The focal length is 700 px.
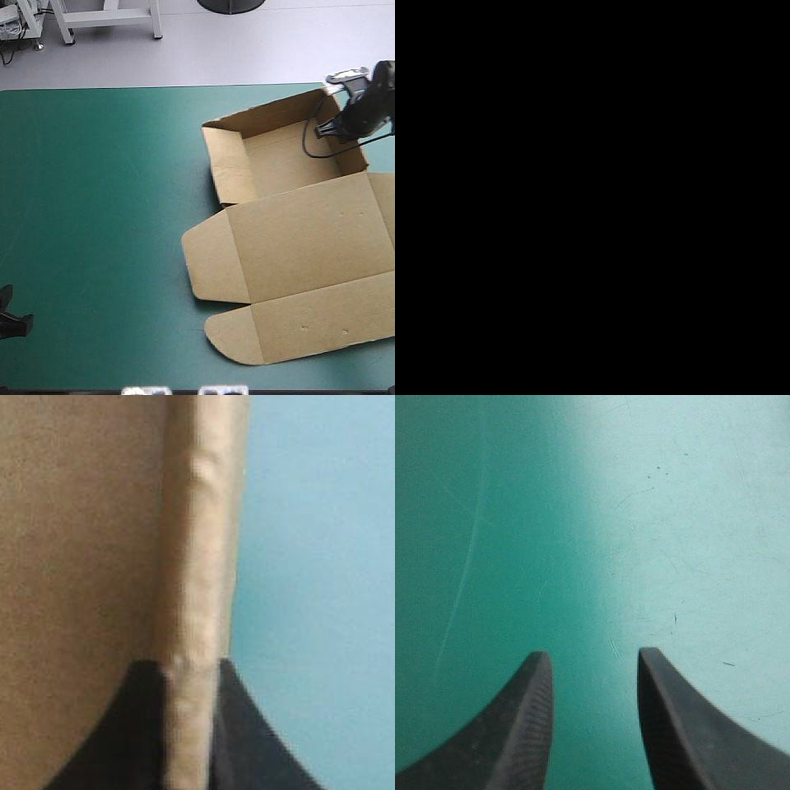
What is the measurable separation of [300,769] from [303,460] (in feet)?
0.544

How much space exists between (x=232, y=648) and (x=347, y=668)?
0.040 meters

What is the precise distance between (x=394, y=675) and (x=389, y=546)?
0.147 ft

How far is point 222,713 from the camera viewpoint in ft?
0.327

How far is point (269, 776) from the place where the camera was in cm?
8.6

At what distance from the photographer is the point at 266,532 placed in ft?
0.791

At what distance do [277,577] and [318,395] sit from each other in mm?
64

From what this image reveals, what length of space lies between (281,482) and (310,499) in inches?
0.45

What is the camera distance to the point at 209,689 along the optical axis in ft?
0.345

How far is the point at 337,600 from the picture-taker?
0.804 ft

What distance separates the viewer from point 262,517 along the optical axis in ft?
0.789

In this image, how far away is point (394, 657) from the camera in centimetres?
24.9

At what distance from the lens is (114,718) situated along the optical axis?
99 millimetres

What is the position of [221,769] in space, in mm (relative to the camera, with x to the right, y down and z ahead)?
(3, 21, 87)

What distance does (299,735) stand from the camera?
9.86 inches

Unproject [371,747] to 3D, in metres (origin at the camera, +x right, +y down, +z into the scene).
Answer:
(0.060, 0.053, 0.252)

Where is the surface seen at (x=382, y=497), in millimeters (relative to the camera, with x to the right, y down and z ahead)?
(63, -33, 241)
